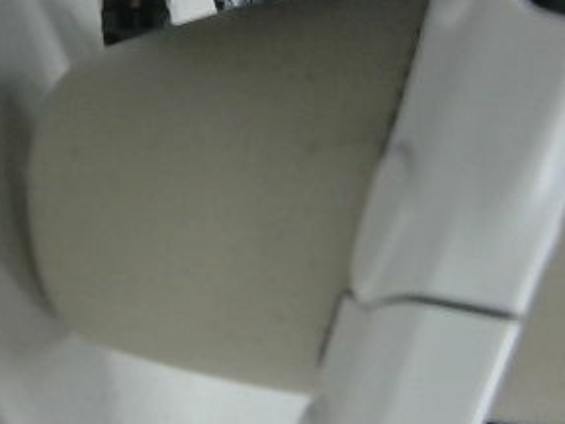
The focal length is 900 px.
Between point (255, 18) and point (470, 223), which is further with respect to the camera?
point (255, 18)

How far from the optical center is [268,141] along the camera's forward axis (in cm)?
10.9

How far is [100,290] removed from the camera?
0.131 metres

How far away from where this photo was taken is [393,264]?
86 millimetres

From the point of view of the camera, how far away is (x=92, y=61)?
134 mm

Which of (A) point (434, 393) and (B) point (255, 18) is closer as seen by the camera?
(A) point (434, 393)

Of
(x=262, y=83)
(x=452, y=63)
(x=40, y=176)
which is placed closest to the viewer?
(x=452, y=63)

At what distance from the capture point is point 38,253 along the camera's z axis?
0.144 meters

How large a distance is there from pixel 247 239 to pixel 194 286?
0.038 feet

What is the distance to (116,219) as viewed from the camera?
0.123 meters

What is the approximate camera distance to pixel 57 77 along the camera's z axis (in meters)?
0.197

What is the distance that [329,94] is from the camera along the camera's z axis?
4.23 inches

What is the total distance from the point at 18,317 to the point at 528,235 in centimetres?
9.7

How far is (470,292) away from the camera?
0.084 meters

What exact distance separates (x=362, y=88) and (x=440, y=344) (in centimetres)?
3.3

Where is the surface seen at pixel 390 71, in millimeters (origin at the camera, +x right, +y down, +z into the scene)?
(12, -16, 105)

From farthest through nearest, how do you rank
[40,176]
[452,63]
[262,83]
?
1. [40,176]
2. [262,83]
3. [452,63]

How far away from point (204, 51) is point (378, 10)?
0.079 ft

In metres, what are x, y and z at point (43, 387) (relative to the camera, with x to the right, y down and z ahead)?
(-0.040, 0.030, 0.154)

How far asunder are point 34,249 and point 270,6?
59mm

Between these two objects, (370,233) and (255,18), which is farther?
(255,18)

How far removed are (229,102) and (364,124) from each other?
18mm

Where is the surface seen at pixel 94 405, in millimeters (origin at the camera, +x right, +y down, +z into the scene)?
(-36, 37, 174)
